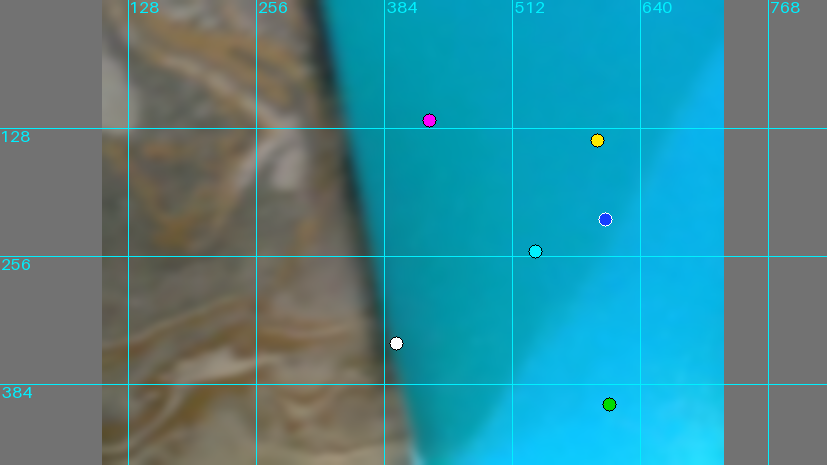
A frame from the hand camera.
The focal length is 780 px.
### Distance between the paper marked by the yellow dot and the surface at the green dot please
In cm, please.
~4.4 cm

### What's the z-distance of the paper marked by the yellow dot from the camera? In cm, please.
~10.6 cm

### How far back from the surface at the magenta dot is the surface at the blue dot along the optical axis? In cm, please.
~2.2 cm

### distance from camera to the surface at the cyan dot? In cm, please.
~10.4 cm

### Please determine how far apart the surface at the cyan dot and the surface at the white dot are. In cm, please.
~2.3 cm

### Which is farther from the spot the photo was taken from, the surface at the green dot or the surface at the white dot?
the surface at the green dot

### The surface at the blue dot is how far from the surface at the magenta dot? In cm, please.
~3.6 cm

